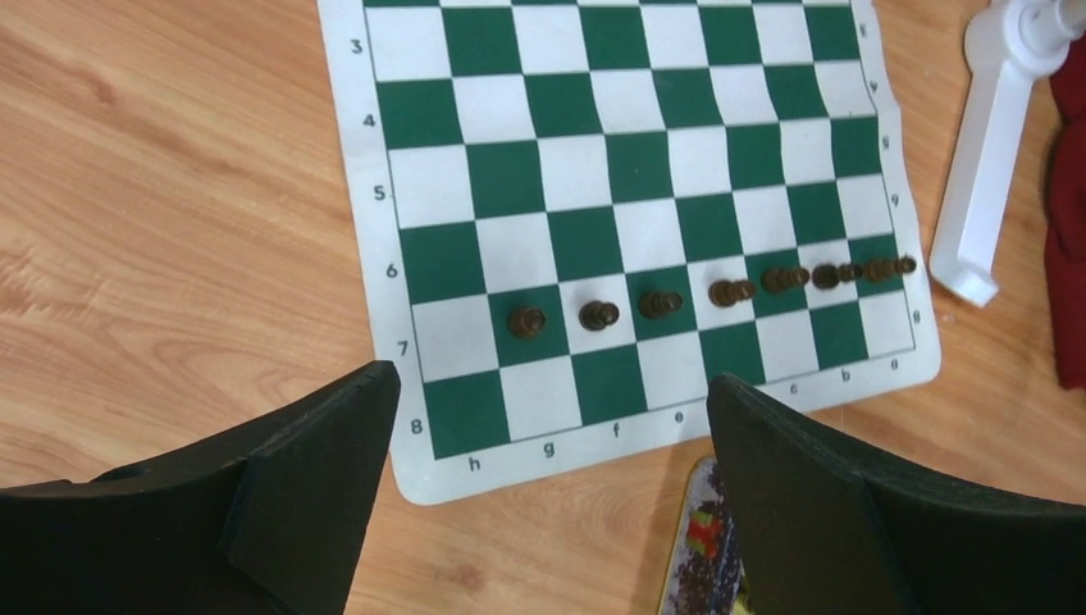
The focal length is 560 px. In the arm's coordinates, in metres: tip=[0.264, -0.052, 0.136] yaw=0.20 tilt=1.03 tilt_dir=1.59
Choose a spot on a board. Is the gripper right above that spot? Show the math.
Board: pixel (608, 150)
Where the gripper would land: (482, 382)
Gap right in the picture ≈ 0.063 m
Gap up in the picture ≈ 0.124 m
Picture right, in the arm's axes = (cos(yaw), sin(yaw)) = (cos(0.20), sin(0.20)) = (0.980, 0.199)
Picture up, in the arm's axes = (-sin(yaw), cos(yaw)) = (-0.199, 0.980)
Move = gap right × picture right + gap up × picture up = 0.063 × (0.980, 0.199) + 0.124 × (-0.199, 0.980) = (0.037, 0.134) m
New position = tip + move = (0.264, -0.052) + (0.037, 0.134) = (0.301, 0.082) m
Length of the move = √(0.037² + 0.134²) = 0.139 m
Lined up (within 0.02 m)? 0.139 ≥ 0.02, so no
